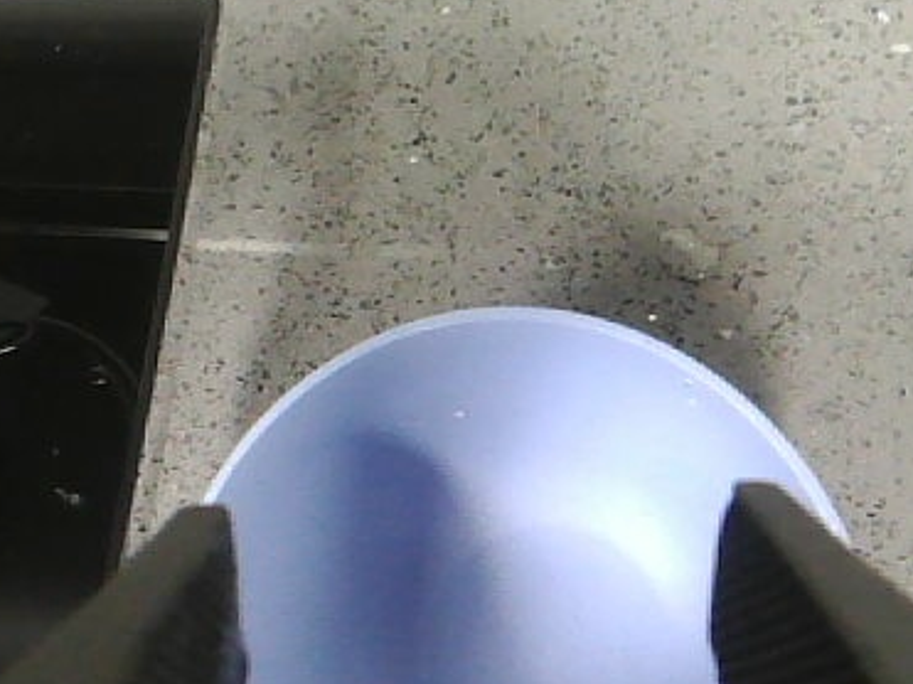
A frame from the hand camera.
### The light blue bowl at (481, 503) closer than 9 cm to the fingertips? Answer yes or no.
no

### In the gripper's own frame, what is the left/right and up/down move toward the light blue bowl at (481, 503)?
0.1 cm to the right; 9.8 cm down

